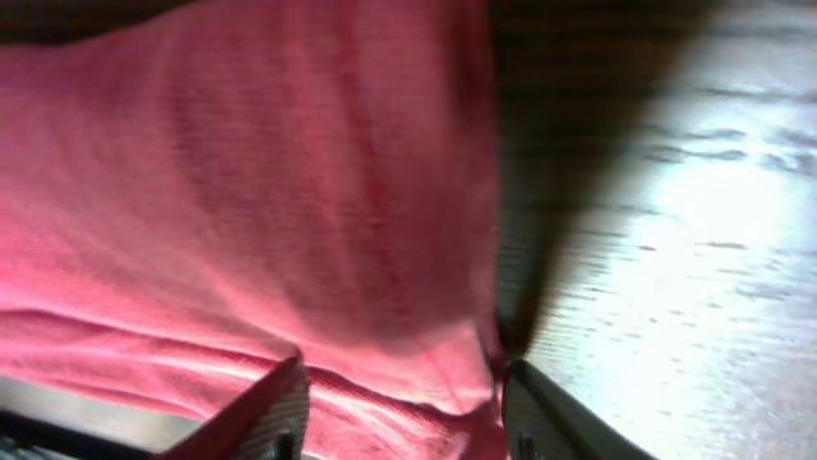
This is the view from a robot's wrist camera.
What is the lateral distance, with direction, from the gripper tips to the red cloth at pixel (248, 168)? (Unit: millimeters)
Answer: Left: 22 millimeters.
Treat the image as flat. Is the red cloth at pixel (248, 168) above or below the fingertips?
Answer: Above.
